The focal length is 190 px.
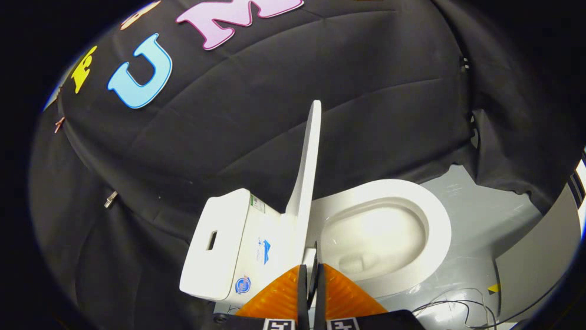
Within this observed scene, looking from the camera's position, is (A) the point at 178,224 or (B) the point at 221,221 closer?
(B) the point at 221,221

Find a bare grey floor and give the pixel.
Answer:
(483, 225)

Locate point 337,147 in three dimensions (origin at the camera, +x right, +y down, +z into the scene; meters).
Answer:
(0.172, -0.080, 0.743)

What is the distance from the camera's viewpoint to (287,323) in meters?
0.054

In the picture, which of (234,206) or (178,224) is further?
(178,224)

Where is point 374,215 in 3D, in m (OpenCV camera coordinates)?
(0.264, 0.185, 0.569)

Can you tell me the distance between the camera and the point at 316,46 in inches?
19.86

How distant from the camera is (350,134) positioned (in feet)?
2.329

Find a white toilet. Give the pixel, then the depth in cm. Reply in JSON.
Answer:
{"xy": [383, 231], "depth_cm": 54.8}

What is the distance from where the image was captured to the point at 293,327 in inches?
2.02

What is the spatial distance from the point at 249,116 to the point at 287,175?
320 millimetres

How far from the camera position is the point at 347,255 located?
61.0 centimetres

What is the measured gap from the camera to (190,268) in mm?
377

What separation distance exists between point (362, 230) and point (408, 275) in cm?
28.6

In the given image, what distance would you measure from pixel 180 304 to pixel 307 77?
1.557 metres

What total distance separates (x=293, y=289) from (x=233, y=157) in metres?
0.698

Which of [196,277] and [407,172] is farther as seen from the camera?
[407,172]

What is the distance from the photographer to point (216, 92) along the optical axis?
0.582m

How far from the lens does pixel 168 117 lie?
607 mm
